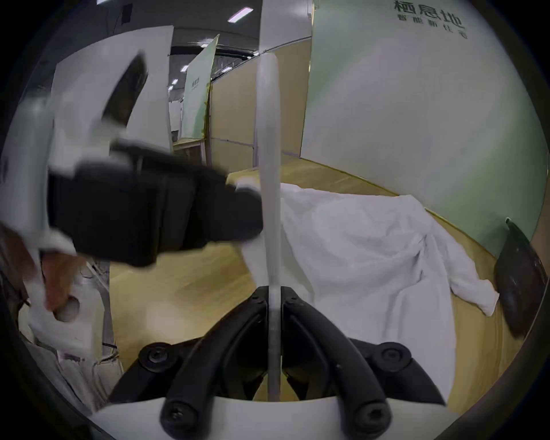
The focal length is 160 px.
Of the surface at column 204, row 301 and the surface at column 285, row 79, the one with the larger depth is the surface at column 285, row 79.
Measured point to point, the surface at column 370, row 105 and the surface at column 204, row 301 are 28.5 inches apart.
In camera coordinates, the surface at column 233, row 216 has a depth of 3.4 inches.
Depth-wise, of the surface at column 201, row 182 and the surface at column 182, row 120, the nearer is the surface at column 201, row 182.
